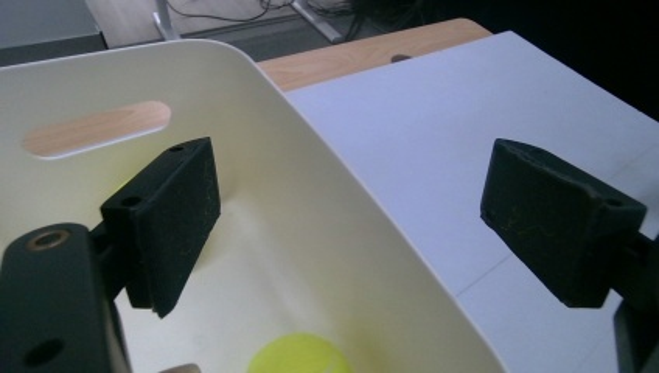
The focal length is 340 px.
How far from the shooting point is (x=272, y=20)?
6.133 feet

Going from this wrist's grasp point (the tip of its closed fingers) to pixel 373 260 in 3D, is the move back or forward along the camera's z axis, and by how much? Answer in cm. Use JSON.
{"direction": "forward", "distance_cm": 5.8}

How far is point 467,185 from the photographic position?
0.367m

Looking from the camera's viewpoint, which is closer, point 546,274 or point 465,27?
point 546,274

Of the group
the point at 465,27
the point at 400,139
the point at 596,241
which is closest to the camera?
the point at 596,241

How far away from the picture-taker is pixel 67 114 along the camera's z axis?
0.198 metres

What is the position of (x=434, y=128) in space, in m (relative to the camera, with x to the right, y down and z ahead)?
(0.131, -0.073, 0.420)

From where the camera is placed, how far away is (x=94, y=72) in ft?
0.631

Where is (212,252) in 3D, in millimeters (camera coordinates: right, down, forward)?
(-95, 54, 273)

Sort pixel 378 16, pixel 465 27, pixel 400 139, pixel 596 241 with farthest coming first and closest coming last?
pixel 378 16
pixel 465 27
pixel 400 139
pixel 596 241

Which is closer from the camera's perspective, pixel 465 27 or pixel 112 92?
pixel 112 92

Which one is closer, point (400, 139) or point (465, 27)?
point (400, 139)

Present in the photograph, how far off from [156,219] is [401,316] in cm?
12.8

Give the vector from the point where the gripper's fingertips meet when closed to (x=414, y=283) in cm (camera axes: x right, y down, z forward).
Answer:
(3.1, 4.6, 3.5)

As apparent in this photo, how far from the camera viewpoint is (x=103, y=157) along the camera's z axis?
0.228 m

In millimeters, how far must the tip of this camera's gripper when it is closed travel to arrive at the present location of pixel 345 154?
263

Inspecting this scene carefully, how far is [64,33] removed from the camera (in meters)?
1.397

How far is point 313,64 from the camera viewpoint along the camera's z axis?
1.667 ft

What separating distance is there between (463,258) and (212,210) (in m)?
0.271

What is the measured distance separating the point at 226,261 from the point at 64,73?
0.162m

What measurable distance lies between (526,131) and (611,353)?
272mm

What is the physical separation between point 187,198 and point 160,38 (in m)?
1.848

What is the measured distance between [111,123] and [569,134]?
568 millimetres

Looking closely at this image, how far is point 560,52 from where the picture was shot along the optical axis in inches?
44.79

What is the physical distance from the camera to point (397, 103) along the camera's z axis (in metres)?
0.441

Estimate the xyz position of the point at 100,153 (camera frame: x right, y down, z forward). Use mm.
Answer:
(-154, -22, 225)

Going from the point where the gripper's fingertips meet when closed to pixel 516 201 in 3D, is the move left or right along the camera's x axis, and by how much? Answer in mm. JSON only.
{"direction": "right", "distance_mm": 45}
